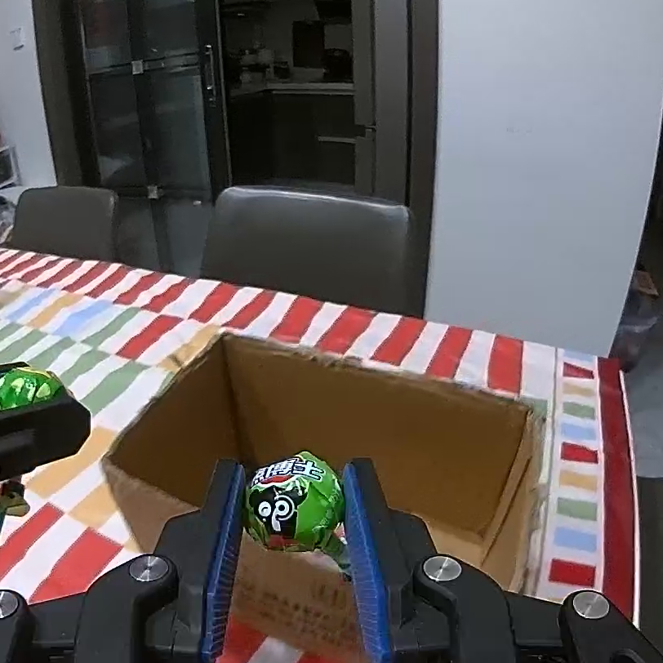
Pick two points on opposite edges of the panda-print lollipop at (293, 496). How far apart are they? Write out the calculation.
Real span ≈ 2.3 cm
Edge pixels: (291, 455), (296, 552)
Span in the image = sqrt((296 - 291)^2 + (552 - 455)^2) = 97 px
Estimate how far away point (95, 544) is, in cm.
37.8
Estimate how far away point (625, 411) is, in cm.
47.5
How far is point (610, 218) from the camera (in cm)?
109.5
